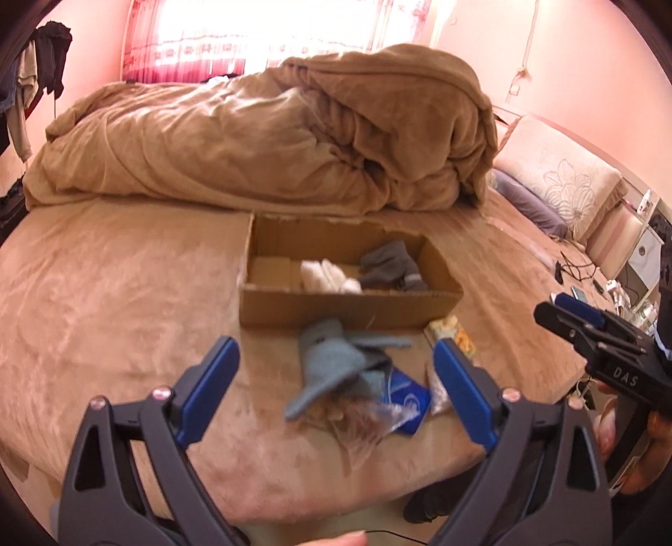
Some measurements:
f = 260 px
depth of pixel (199, 152): 36 centimeters.
open cardboard box (x, y): (349, 305)
pixel of the heaped tan duvet: (273, 135)
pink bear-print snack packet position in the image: Not found.
